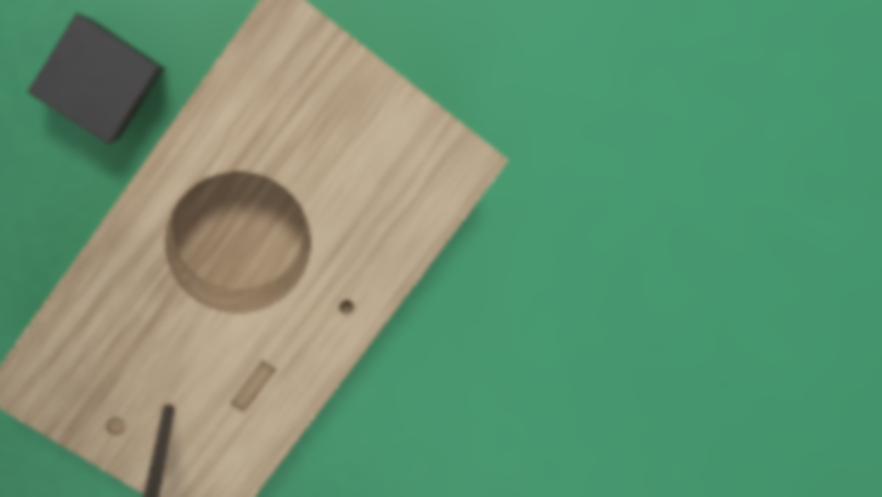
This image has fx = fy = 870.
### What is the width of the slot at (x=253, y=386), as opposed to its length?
0.6 cm

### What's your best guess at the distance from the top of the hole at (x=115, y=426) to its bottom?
0.3 cm

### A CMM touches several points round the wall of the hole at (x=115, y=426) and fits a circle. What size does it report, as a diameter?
0.6 cm

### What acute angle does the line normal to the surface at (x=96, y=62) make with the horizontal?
90°

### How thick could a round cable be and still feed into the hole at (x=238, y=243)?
4.5 cm

